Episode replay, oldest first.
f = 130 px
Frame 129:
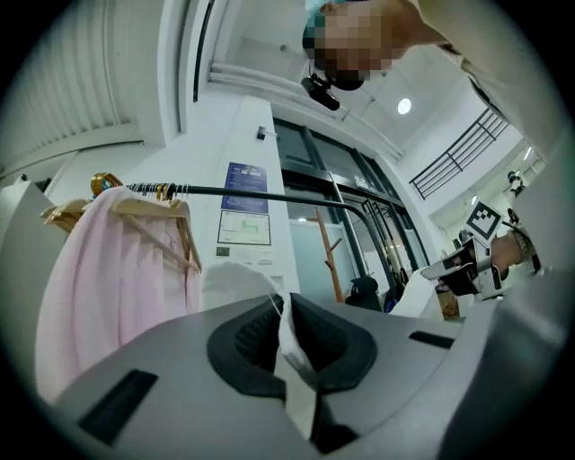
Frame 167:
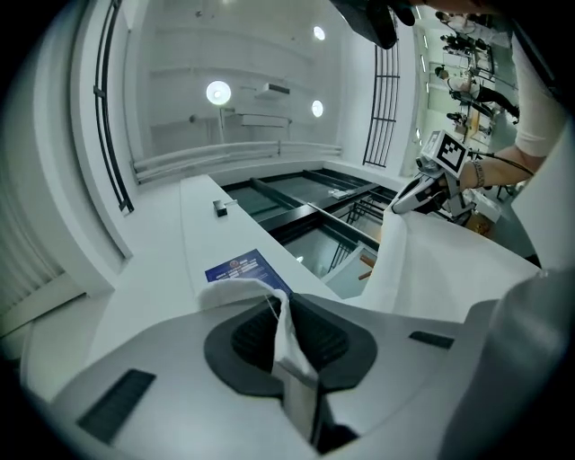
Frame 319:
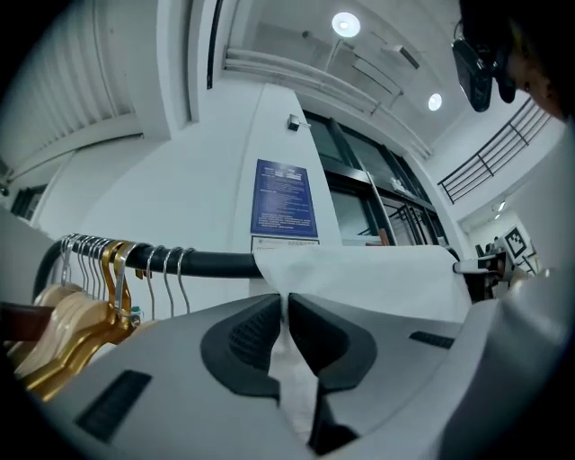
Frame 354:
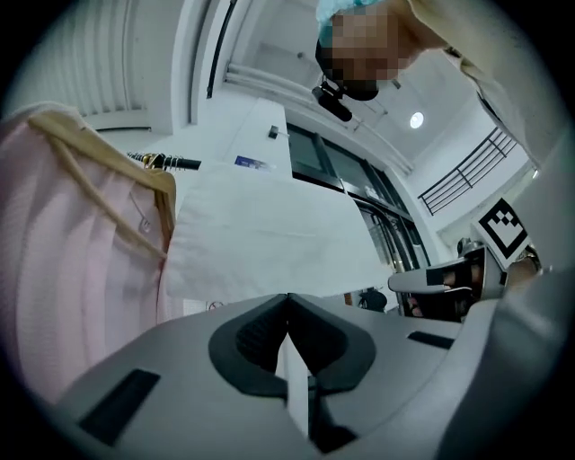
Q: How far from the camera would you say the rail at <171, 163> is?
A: about 0.8 ft
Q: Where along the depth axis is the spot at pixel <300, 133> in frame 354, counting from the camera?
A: about 9.3 ft
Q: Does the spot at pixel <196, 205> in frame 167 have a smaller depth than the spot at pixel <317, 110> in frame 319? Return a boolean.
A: true
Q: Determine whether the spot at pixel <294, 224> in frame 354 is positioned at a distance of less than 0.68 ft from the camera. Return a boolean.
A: false
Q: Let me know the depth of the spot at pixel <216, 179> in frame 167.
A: about 8.5 ft
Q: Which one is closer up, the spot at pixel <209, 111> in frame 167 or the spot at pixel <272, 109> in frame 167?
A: the spot at pixel <209, 111> in frame 167
